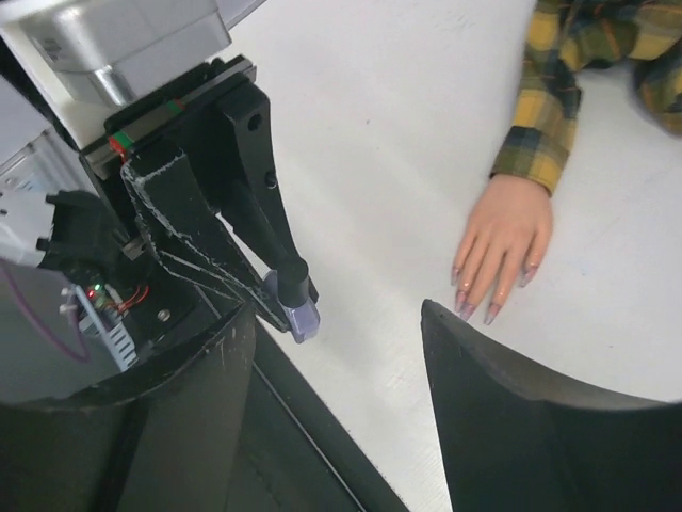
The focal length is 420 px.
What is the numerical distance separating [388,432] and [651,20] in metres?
0.489

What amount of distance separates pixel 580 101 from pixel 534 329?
0.917 ft

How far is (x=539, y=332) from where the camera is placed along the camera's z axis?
434mm

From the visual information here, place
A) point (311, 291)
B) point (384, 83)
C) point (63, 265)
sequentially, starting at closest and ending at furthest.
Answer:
point (311, 291)
point (63, 265)
point (384, 83)

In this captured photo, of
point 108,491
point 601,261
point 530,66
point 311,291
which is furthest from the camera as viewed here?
point 530,66

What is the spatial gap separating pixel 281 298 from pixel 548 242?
1.133ft

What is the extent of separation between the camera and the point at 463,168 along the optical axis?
505 millimetres

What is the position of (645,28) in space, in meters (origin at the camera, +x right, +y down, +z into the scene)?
(0.305, -0.234, 0.415)

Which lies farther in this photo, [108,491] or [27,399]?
[27,399]

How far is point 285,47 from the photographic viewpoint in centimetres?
61.7

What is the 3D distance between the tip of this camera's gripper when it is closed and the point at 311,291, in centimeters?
8.0

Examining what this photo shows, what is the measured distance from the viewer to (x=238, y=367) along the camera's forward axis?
122 millimetres

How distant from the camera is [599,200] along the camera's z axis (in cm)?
46.5

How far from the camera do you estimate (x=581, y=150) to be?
19.13 inches

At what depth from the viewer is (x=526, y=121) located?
45.6 centimetres

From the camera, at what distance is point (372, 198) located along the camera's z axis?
0.514 meters

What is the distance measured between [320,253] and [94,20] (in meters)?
0.413

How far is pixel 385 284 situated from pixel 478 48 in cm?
34.8

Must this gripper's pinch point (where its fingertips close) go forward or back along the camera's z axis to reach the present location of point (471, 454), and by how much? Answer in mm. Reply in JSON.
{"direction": "back", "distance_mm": 57}

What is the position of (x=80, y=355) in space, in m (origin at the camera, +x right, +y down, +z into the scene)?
(-0.325, 0.117, 0.511)

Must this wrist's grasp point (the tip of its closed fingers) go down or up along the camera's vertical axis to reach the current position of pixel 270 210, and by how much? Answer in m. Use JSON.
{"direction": "up", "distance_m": 0.042}

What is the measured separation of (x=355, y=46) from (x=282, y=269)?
0.506 meters

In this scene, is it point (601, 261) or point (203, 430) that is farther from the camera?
point (601, 261)

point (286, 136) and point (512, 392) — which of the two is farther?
point (286, 136)

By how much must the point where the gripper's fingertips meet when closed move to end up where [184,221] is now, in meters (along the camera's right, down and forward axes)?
(-0.064, -0.034, 0.022)

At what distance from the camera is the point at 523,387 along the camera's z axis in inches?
2.89

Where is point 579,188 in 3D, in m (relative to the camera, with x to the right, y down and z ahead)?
(0.271, -0.084, 0.473)
